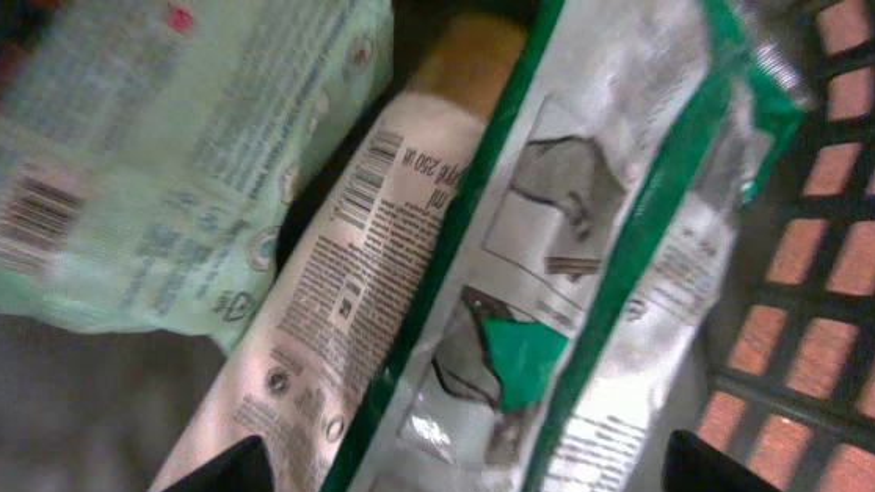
how should the end effector move to reach the pale green packet located at x=181, y=107, relative to itself
(in centimeters)
6.7 cm left, 5.7 cm up, 5.4 cm forward
Fingertips to the barcode located at x=363, y=187, what's the distance? (in centimeters)
7.5 cm
